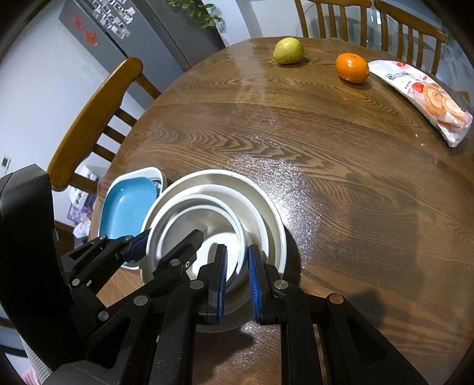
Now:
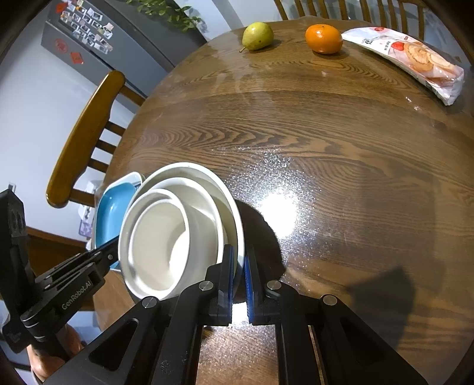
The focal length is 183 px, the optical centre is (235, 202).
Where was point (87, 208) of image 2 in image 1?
[80, 193]
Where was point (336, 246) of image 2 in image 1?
[349, 260]
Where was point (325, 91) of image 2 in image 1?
[349, 120]
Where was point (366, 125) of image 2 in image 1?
[381, 158]
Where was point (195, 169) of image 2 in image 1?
[238, 179]
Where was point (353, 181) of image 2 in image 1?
[366, 206]
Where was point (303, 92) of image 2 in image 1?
[329, 118]
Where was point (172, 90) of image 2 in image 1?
[193, 88]
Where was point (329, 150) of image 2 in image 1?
[349, 177]
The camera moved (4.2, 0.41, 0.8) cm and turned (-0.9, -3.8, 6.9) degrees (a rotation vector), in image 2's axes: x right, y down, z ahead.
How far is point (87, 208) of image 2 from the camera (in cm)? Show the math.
Match in image 1: (80, 193)
Lens distortion: too large to triangulate
Depth by eye: about 117.0 cm
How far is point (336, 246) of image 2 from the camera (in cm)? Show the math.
Match in image 1: (349, 260)
Lens distortion: too large to triangulate
Depth by eye: about 13.2 cm
